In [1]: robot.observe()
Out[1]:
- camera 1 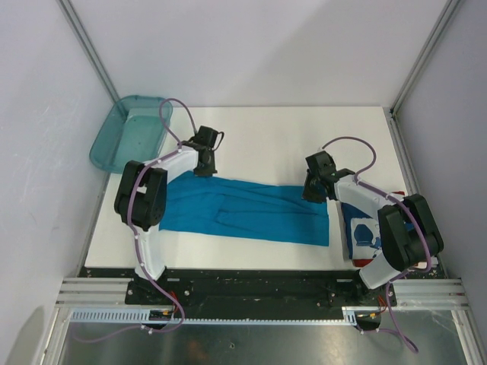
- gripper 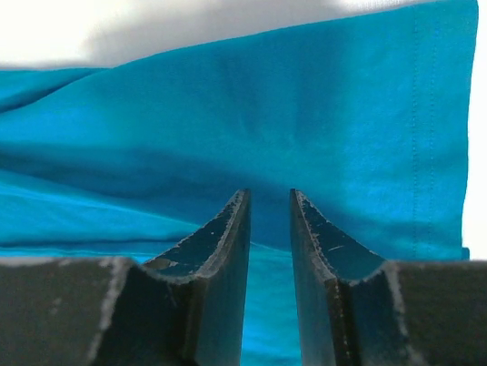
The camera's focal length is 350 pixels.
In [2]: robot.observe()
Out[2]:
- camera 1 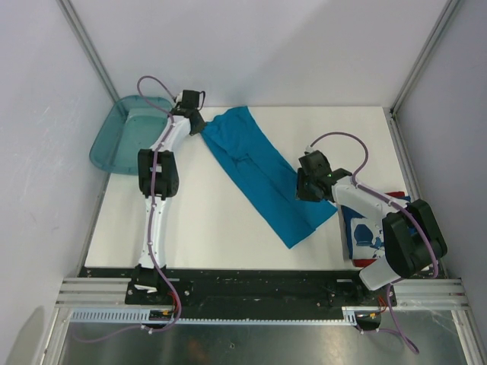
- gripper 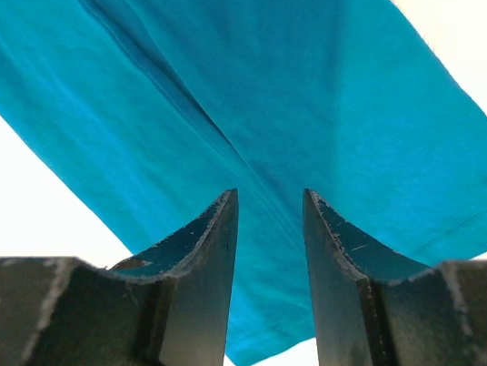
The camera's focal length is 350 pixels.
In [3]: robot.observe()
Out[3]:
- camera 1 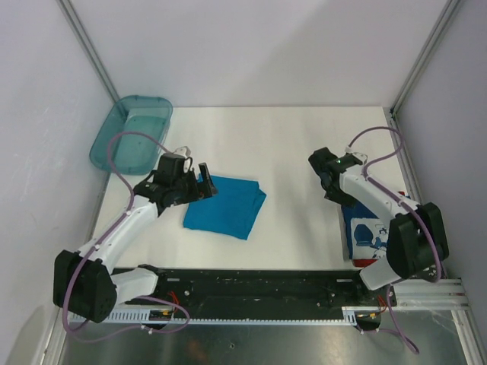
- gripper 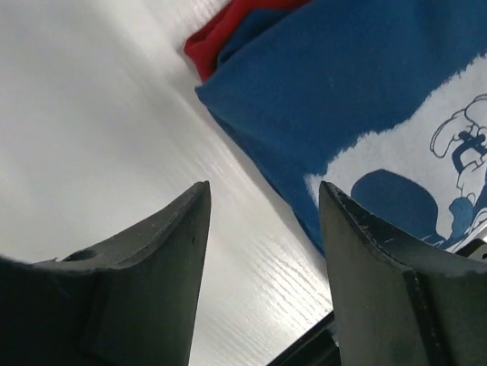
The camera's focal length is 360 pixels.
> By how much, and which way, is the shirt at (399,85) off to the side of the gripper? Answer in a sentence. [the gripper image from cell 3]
For the fingers to line up with the shirt at (399,85), the hand should shift 2.9 in right.
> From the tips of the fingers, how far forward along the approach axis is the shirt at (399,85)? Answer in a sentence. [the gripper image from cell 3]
In the gripper's forward direction, the gap from the tips to the shirt at (399,85) measures 2.7 in.
